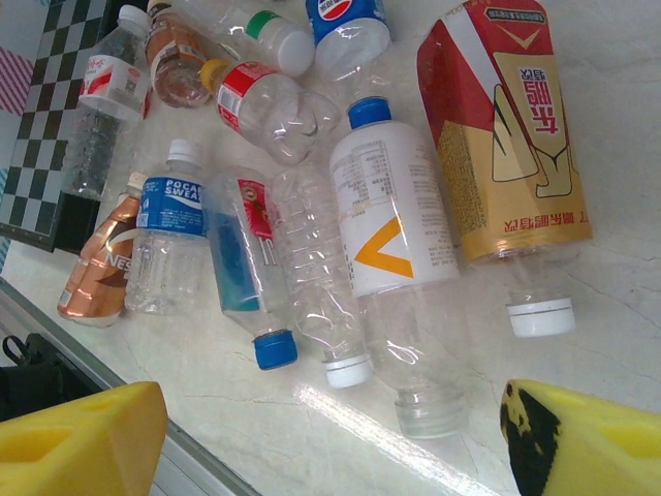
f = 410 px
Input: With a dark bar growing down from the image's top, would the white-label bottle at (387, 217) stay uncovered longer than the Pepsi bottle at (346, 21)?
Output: yes
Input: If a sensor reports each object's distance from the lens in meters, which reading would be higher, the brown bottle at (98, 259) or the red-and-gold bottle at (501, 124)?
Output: the brown bottle
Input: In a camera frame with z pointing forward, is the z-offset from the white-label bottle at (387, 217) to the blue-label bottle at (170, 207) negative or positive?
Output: positive
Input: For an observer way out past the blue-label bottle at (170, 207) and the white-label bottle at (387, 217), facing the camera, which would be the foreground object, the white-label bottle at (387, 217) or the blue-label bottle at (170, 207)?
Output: the blue-label bottle
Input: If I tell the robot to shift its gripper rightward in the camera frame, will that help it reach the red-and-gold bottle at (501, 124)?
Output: yes
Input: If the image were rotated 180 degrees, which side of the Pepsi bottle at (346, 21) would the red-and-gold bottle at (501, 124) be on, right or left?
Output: left
